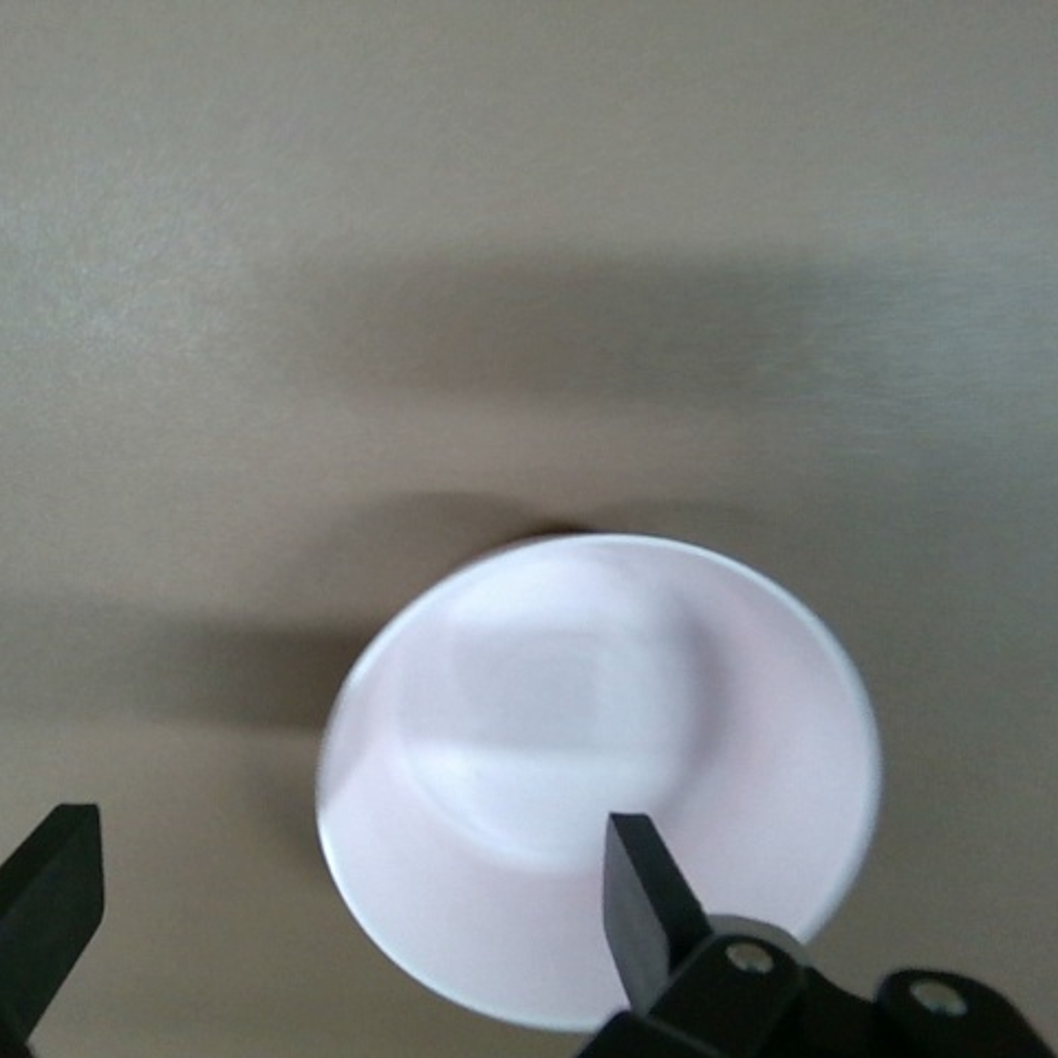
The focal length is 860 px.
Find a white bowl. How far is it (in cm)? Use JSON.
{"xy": [574, 682], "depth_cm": 21.2}
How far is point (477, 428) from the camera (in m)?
0.201
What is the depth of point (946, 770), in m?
0.223
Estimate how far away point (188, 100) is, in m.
0.183
